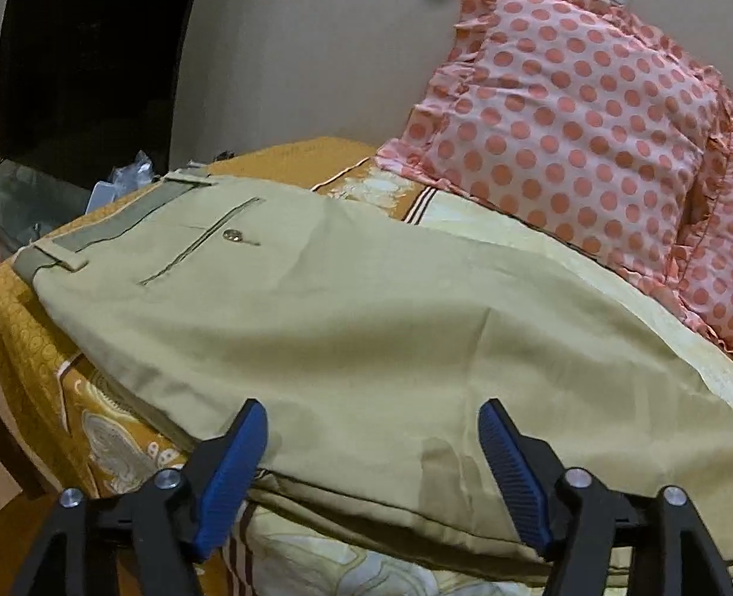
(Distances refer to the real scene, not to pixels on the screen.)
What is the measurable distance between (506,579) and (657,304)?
48.1cm

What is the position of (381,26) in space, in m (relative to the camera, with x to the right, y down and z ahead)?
(0.023, -0.481, 0.510)

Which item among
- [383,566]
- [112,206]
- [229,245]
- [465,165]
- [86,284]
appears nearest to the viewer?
[383,566]

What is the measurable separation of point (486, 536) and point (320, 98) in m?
0.694

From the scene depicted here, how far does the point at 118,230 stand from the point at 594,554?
10.29 inches

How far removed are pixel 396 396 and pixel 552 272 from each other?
0.649ft

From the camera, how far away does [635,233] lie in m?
0.406

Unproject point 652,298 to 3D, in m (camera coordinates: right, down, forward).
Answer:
(0.407, -0.005, 0.401)

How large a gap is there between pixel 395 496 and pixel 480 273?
172 mm

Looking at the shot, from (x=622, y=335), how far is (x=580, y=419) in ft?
0.379

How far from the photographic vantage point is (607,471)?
0.138m

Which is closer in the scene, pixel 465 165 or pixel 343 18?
pixel 465 165

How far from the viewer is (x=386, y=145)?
1.762ft

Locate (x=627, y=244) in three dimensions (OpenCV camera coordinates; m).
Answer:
(0.367, -0.081, 0.413)

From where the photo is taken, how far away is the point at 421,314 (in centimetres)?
17.4

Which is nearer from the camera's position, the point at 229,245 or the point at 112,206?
the point at 229,245

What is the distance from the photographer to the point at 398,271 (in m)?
0.211

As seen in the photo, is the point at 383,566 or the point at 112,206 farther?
the point at 112,206

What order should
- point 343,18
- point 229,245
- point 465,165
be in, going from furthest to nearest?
point 343,18 → point 465,165 → point 229,245

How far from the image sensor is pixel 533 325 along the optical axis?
0.198m

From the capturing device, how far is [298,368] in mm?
140

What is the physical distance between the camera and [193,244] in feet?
0.615

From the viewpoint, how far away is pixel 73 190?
0.676 meters
